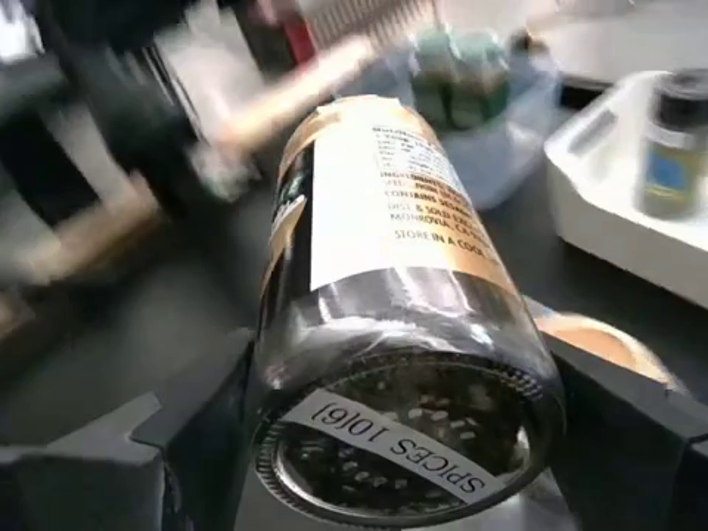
Operator: What's the range from the camera to pixel x=450, y=120? Answer in a sentence.
Robot: It's 509 mm away.
Operator: What's the range from the camera to pixel x=456, y=309? Answer in a sentence.
Robot: It's 76 mm away.
Operator: What's the range from the camera to pixel x=704, y=248? Answer in a sentence.
Robot: It's 297 mm away.
Operator: What's the range from the camera to pixel x=317, y=250? Answer in a sentence.
Robot: It's 91 mm away.
Operator: What's the range from the camera to pixel x=307, y=269? Answer in a sentence.
Robot: It's 88 mm away.
